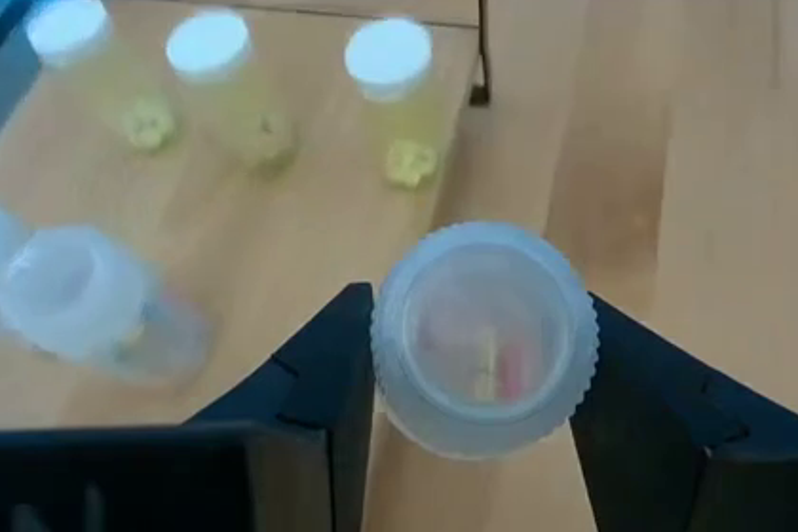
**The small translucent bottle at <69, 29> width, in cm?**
2.4 cm.

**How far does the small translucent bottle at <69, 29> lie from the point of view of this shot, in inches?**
8.0 in.

